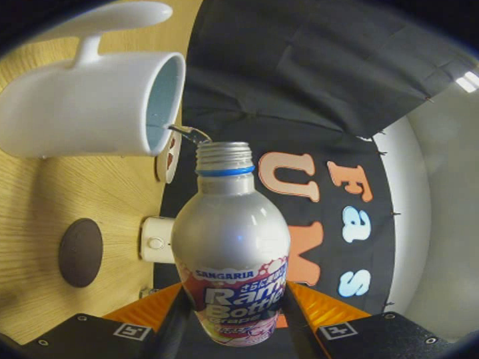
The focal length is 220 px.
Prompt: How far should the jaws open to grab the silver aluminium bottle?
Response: Close to 5.9cm.

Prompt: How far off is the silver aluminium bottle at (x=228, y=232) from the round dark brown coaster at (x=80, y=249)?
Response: 18.8cm or so.

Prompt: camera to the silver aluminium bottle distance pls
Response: 9.4cm or so.

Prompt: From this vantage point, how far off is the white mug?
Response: Close to 8.5cm.

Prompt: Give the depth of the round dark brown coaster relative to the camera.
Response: It's roughly 18.9cm from the lens.

